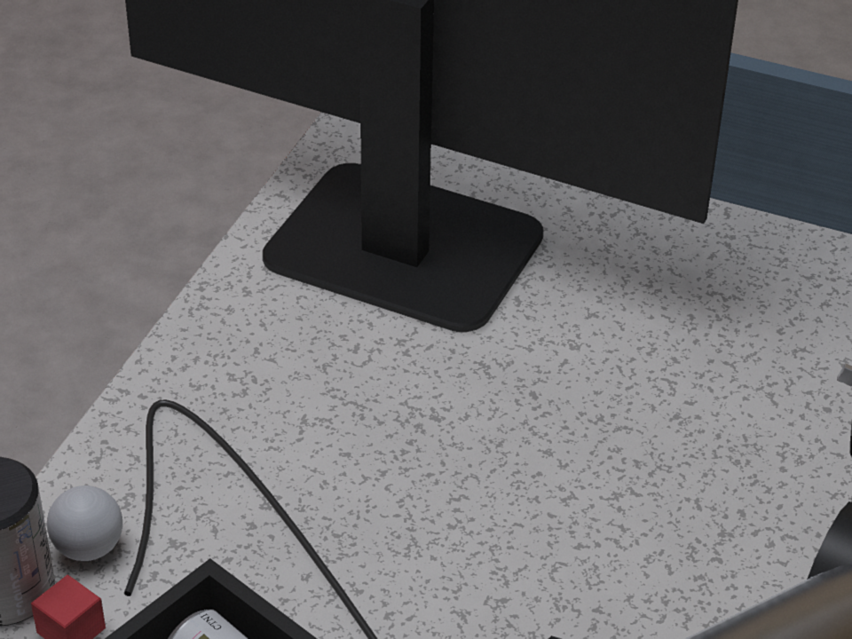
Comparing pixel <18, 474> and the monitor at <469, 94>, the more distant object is the monitor at <469, 94>.
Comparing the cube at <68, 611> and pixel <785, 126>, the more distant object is pixel <785, 126>.
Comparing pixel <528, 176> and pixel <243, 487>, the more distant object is pixel <528, 176>.
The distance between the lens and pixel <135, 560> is one hundred forty-seven centimetres.
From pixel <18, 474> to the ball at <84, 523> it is seven centimetres.
